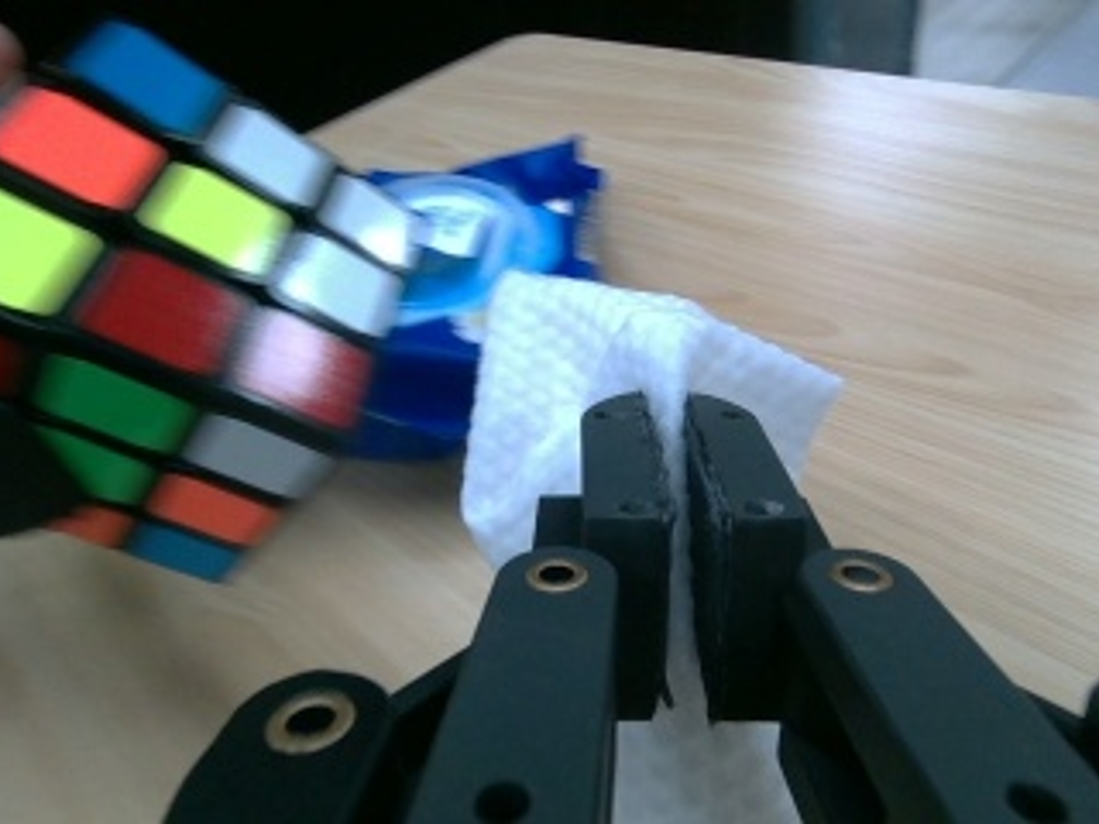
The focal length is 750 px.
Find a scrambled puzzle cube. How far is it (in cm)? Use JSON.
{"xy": [145, 266], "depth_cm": 9.9}
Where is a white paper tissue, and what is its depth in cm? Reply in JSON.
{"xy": [592, 341], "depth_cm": 12.9}
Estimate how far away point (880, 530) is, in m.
0.22
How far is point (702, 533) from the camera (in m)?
0.08
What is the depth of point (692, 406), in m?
0.10
